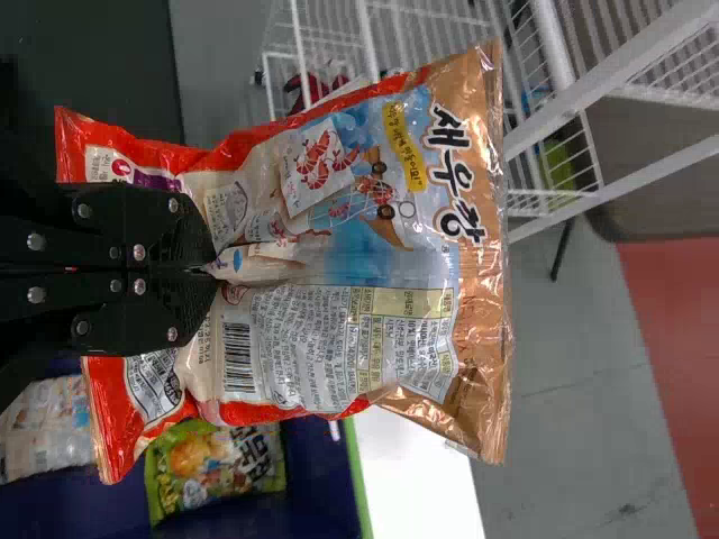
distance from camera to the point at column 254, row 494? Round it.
42 centimetres
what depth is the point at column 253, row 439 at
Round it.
42 centimetres
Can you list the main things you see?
I see a black gripper holding a snack bag, other snack bags on a dark blue surface, white wire racks and a grey and red floor.
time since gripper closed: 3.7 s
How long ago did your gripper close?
3.7 s ago
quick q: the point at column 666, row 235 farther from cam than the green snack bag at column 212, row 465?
yes
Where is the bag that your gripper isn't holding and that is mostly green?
It is lying on a dark blue surface, next to another snack bag.
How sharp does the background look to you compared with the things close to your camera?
Softer and a bit blurry
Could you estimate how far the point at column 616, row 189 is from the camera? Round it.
55 centimetres
